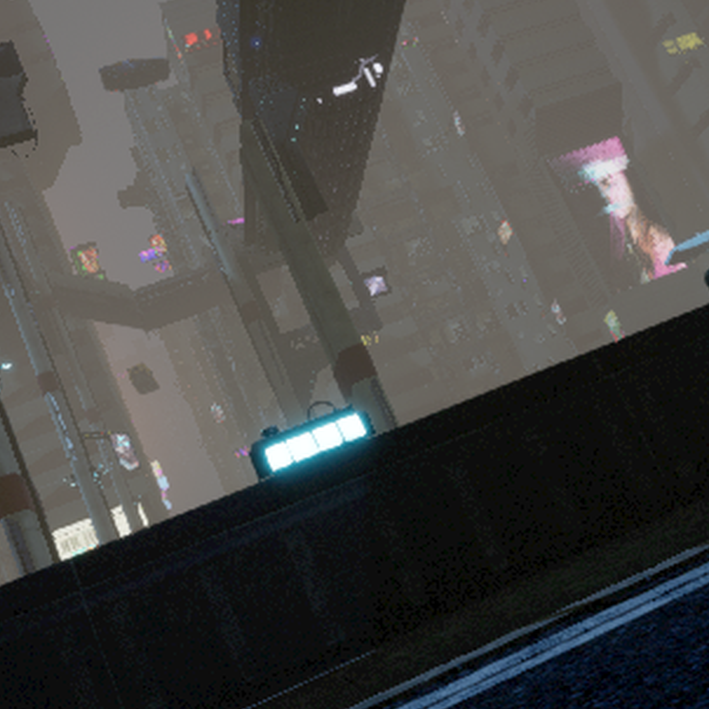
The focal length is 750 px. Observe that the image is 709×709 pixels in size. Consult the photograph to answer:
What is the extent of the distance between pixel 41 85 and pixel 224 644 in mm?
79117

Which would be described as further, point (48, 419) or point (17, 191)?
point (17, 191)

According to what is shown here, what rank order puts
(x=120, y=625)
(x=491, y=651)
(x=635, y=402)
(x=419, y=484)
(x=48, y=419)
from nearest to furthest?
(x=491, y=651) < (x=120, y=625) < (x=419, y=484) < (x=635, y=402) < (x=48, y=419)

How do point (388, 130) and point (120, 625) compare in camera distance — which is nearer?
point (120, 625)

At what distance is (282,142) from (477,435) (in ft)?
63.2

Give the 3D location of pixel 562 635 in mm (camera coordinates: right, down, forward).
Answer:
(1061, 1440, 3693)

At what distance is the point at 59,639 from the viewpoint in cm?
667

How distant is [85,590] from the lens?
687 centimetres

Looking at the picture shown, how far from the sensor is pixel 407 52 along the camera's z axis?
7832 centimetres

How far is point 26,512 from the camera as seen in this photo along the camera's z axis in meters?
19.7

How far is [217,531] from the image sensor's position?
7.37m

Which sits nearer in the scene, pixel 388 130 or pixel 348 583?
pixel 348 583

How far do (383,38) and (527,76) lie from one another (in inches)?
1981

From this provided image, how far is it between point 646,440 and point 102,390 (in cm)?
5843

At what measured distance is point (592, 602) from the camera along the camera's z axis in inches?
165

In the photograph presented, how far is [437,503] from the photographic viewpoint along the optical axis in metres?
7.62

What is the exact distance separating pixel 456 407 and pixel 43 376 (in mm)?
32745

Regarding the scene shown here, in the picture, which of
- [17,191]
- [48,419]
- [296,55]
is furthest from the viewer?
[17,191]

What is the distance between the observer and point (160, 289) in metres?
58.1

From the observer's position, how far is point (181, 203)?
6783 cm

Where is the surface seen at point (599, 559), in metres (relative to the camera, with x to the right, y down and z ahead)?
(2.17, 1.84, 6.51)

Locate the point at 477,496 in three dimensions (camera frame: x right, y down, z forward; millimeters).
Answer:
(1275, 1502, 7704)

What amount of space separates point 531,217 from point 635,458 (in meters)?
70.3
